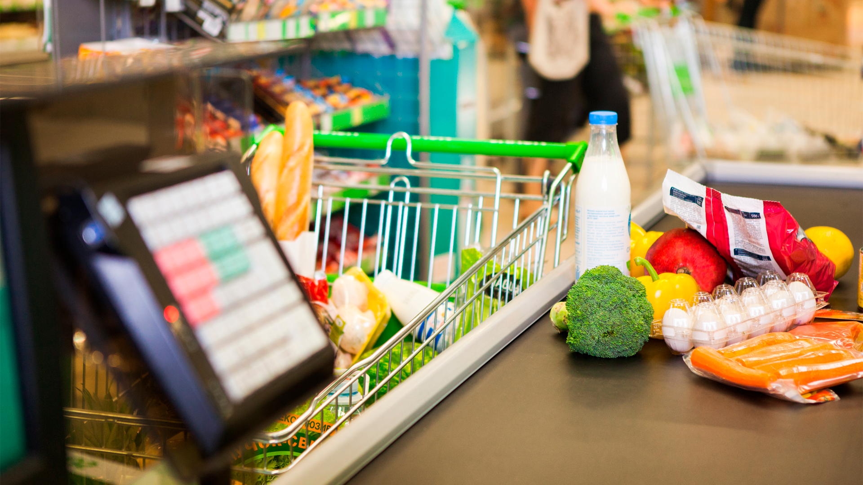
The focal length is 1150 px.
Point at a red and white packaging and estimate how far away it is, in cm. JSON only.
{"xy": [746, 232], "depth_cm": 160.8}
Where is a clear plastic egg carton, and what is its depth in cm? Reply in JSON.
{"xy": [739, 310], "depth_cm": 151.8}
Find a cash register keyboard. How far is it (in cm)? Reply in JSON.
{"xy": [227, 279], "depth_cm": 102.3}
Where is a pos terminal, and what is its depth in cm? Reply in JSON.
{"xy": [196, 291], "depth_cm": 100.2}
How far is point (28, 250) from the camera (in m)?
0.938
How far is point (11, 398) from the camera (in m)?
0.949
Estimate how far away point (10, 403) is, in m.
0.949
